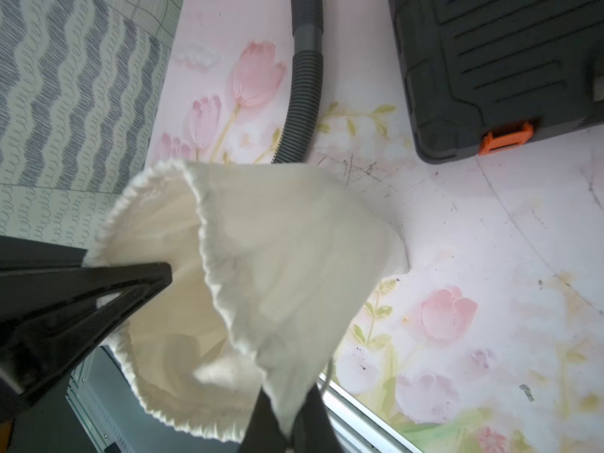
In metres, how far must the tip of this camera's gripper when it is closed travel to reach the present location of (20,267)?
0.115

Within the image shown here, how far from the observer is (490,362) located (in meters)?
0.315

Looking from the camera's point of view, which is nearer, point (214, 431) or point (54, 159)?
point (214, 431)

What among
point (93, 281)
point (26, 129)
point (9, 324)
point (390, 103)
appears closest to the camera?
point (9, 324)

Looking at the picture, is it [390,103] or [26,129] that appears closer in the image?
[390,103]

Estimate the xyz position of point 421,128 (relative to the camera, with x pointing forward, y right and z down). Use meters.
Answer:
(0.273, 0.124, -0.096)

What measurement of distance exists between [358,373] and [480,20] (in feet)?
1.349

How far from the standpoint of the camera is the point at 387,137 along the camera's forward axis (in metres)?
0.354

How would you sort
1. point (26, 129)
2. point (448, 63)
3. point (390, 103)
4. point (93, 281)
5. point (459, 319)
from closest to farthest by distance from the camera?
point (93, 281), point (448, 63), point (459, 319), point (390, 103), point (26, 129)

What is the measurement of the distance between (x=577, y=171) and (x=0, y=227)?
880mm

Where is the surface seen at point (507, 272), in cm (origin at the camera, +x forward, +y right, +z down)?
(30.6, 23.3, 4.8)

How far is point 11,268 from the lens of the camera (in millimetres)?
95

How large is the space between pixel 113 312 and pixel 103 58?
1.923 ft

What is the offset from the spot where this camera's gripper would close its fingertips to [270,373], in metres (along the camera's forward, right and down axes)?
(-0.022, -0.004, -0.009)

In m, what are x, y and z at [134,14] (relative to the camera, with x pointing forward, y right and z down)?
(0.497, -0.350, -0.412)

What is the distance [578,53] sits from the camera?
218 millimetres

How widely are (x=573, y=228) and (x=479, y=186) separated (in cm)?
9.2

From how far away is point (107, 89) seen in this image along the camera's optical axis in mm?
506

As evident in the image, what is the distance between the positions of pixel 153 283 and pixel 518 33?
0.347 metres

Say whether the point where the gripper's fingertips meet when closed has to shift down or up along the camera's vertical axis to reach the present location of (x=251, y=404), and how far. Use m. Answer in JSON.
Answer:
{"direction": "down", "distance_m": 0.032}

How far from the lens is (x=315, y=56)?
1.171 feet

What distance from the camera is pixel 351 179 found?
376mm

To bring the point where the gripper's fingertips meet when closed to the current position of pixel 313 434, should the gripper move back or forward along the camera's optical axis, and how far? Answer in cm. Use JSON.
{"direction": "back", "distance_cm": 3.5}

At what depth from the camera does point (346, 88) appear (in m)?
0.376

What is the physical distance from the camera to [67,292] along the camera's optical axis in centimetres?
10.2

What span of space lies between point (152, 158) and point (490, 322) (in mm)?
671
